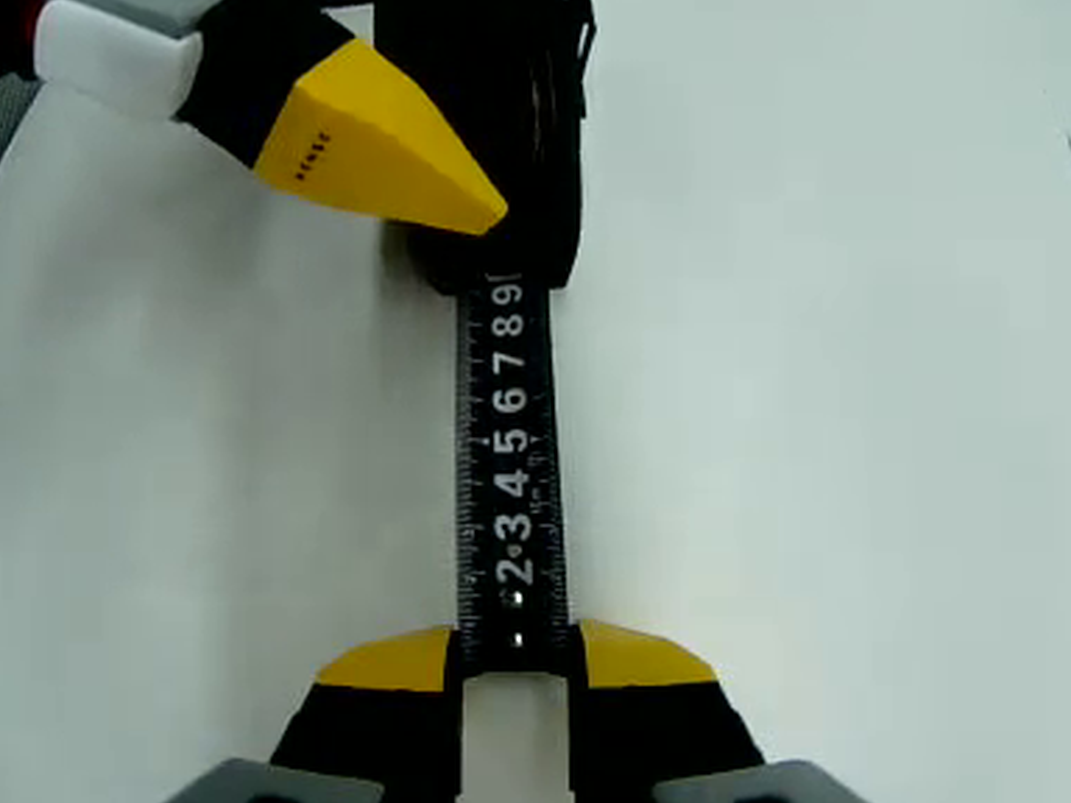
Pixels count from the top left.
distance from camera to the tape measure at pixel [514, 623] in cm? about 11.1 cm
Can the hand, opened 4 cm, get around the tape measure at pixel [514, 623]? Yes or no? yes
